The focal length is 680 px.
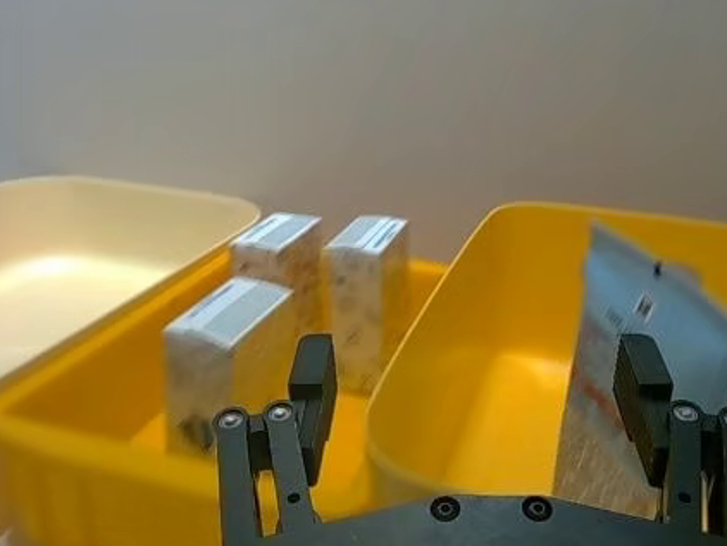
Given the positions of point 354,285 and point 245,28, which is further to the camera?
point 245,28

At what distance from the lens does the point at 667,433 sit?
14.2cm

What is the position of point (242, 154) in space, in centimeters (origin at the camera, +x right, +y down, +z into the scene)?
(-9.7, -9.7, 55.6)

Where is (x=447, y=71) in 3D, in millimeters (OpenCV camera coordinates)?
(59, -143, 469)

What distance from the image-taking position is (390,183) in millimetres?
518

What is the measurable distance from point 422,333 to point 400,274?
0.141 m

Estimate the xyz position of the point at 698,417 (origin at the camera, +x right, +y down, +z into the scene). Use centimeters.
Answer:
(7.2, 3.1, 14.1)

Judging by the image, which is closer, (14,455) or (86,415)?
(14,455)

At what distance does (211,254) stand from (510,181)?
0.706 ft

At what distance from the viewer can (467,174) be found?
493mm

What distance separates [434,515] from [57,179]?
1.915ft

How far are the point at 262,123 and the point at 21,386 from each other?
28.0 cm

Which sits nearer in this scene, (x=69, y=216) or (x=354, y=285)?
(x=354, y=285)

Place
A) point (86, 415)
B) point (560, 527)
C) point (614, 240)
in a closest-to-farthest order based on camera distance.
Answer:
1. point (560, 527)
2. point (614, 240)
3. point (86, 415)

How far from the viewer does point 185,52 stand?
540 millimetres

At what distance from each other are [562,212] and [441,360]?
159 millimetres

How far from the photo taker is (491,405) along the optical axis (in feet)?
1.435

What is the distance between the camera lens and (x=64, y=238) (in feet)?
2.062

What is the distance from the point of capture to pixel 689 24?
401 millimetres

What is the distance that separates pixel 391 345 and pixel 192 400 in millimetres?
152

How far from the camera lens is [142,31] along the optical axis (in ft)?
1.793

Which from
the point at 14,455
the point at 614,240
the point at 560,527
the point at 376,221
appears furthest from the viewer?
the point at 376,221

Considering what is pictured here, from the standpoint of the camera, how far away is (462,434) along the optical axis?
40.2cm
